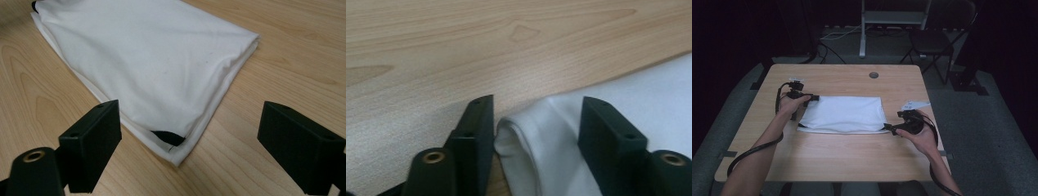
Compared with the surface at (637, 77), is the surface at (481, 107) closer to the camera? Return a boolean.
true
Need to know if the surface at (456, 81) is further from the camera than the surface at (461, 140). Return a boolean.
true
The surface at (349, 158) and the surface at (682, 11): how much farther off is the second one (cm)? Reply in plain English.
By about 12.0cm.
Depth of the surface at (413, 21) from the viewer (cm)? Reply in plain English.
Close to 12.6cm.
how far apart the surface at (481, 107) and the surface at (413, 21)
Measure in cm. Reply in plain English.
approx 7.3cm
